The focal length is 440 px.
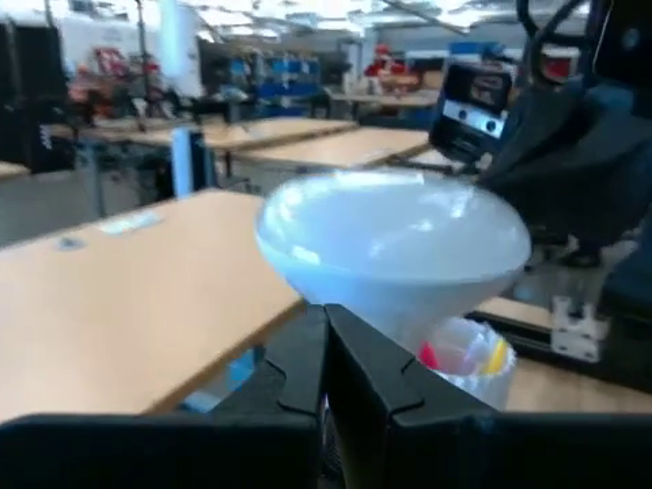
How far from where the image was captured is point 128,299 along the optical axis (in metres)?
0.78

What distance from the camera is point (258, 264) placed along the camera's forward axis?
95.5 cm

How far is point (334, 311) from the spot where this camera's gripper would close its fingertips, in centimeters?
1.2

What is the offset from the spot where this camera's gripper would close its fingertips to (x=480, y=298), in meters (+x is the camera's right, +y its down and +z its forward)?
(0.047, -0.003, 0.032)

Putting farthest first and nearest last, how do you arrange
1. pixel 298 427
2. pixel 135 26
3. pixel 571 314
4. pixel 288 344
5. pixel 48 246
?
1. pixel 135 26
2. pixel 48 246
3. pixel 571 314
4. pixel 288 344
5. pixel 298 427

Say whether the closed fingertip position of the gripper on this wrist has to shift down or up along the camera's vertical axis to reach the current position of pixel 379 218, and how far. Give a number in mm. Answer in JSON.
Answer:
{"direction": "up", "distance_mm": 29}

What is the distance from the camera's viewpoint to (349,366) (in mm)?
79

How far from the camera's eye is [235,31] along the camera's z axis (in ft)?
15.90

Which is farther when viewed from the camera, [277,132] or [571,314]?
[277,132]

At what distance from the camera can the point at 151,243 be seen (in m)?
1.05

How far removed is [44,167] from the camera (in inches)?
125.79

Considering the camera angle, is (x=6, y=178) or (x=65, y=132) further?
(x=65, y=132)

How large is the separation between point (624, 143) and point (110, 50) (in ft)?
16.13

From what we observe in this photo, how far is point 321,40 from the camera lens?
5.10 metres

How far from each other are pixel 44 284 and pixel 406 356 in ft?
3.03

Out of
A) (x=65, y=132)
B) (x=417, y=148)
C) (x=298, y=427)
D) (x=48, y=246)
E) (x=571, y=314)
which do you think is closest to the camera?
(x=298, y=427)

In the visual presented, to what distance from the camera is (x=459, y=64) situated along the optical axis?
0.881 feet

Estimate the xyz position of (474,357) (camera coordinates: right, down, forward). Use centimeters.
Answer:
(14.6, 11.2, 44.6)

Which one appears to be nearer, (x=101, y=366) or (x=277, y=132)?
(x=101, y=366)

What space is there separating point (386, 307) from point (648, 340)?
58.3 centimetres

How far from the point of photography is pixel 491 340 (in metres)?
0.45

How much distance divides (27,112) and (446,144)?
375.5cm

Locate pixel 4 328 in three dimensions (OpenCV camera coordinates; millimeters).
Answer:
(-514, 134, 656)

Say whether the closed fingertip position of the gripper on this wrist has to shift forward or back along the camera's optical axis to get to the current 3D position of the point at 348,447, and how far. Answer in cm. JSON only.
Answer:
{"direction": "back", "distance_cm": 2.8}

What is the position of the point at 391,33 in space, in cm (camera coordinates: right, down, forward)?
(72.9, -237.7, 503.1)

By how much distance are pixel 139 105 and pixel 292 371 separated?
3.94 metres

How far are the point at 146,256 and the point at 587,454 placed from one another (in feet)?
3.40
